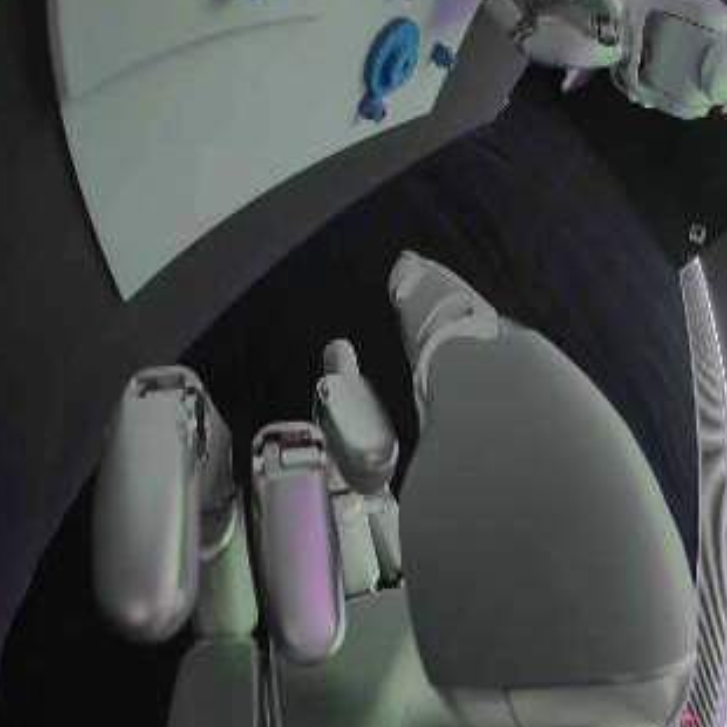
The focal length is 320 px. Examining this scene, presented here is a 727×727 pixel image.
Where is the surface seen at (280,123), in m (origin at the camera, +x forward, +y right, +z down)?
(0.210, -0.065, -0.140)

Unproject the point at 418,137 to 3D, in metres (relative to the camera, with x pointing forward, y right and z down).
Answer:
(0.446, 0.074, -0.282)

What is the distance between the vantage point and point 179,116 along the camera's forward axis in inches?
5.57

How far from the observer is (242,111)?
17.6 cm

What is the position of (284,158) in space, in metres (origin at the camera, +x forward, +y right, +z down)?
(0.243, -0.068, -0.134)

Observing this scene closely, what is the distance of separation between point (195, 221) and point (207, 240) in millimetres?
37

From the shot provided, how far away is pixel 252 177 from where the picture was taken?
227 millimetres

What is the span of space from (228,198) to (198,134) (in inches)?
2.39

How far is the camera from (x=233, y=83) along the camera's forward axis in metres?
0.156

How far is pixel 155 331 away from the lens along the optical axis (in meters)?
0.244

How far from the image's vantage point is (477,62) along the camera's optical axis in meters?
0.385

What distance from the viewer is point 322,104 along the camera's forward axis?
9.07 inches

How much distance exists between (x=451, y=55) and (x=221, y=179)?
0.255m

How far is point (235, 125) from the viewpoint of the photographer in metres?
0.179

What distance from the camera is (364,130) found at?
30.5 centimetres

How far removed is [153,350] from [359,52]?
0.257 meters
